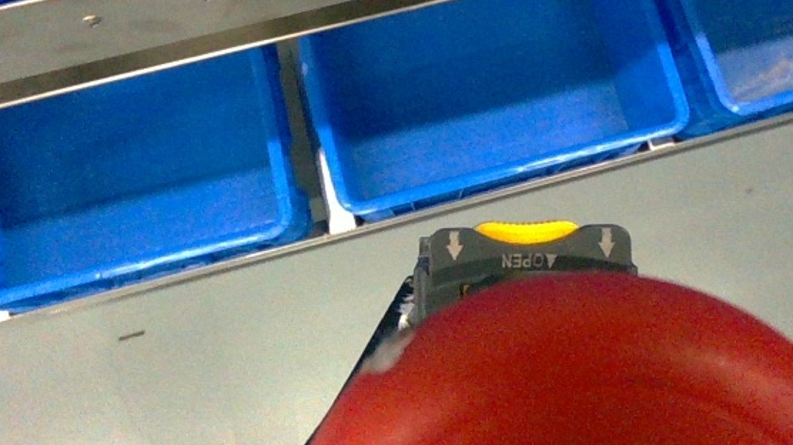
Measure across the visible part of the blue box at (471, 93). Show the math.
Physical size ≈ 41.2 cm
Opposite edges: (319, 134), (666, 42)
Apparent size = sqrt((666 - 319)^2 + (134 - 42)^2) = 359 px
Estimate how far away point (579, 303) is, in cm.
7.4
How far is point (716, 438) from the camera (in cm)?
6.6
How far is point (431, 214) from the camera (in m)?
0.801
